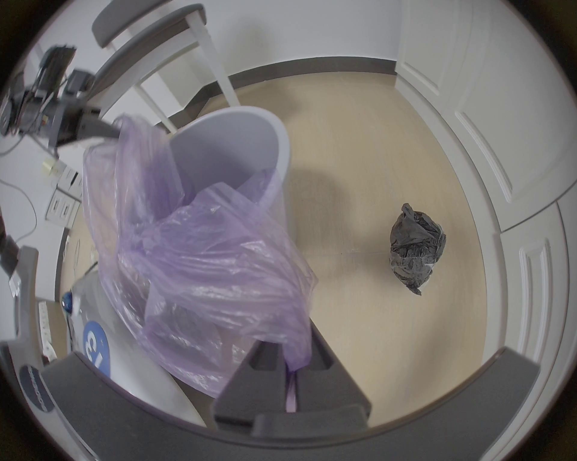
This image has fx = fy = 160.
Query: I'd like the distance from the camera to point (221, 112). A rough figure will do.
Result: 17 cm
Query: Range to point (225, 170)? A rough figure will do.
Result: 27 cm
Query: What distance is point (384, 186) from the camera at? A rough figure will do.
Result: 35 cm
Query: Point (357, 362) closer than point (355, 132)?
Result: yes
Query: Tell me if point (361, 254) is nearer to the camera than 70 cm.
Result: yes
